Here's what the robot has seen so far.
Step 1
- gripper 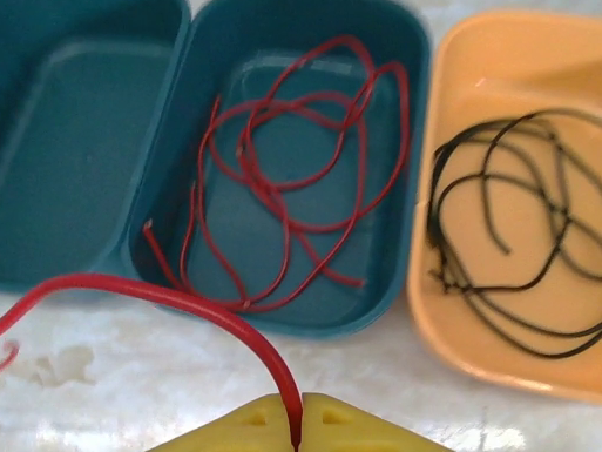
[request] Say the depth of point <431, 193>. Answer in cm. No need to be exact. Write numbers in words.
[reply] thirty-three centimetres
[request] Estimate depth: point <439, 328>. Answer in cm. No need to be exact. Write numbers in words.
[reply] thirty centimetres
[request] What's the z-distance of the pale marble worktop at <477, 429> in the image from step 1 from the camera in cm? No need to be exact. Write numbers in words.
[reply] twenty-eight centimetres
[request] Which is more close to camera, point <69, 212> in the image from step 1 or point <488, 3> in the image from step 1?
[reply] point <69, 212> in the image from step 1
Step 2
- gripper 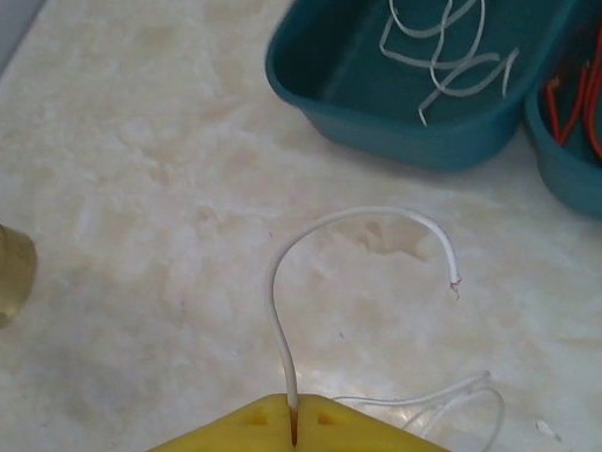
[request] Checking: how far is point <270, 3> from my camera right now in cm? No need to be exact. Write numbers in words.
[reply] forty-two centimetres
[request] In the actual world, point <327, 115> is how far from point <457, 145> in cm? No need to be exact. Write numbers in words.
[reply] seven centimetres
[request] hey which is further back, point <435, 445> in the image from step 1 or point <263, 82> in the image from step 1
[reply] point <263, 82> in the image from step 1
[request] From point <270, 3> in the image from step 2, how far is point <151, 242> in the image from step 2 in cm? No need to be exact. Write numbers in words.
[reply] twenty-four centimetres
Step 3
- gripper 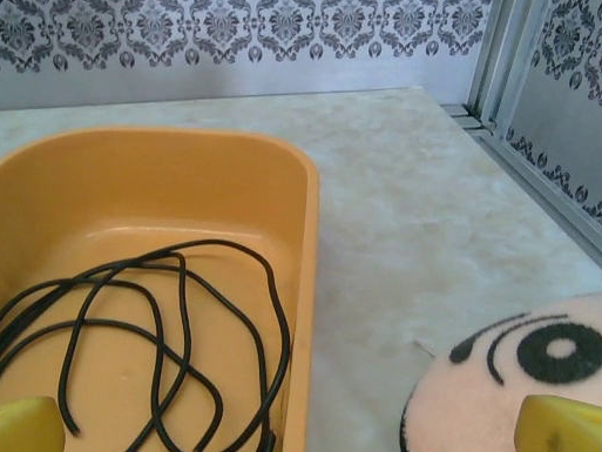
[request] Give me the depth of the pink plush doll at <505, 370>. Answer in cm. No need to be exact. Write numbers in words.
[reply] twelve centimetres
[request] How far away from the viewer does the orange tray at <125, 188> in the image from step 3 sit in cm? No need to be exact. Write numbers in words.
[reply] twenty-seven centimetres
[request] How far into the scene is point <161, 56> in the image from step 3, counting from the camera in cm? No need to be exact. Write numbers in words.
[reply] forty-three centimetres
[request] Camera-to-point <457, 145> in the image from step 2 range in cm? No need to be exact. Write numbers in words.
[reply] twenty-five centimetres
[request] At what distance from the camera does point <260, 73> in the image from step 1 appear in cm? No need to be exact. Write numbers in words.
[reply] thirty-eight centimetres
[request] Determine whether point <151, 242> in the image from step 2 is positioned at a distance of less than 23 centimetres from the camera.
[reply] no
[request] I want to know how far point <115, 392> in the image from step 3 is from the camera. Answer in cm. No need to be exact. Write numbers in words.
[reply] nineteen centimetres
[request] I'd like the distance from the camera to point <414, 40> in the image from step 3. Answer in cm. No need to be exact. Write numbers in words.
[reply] forty-seven centimetres
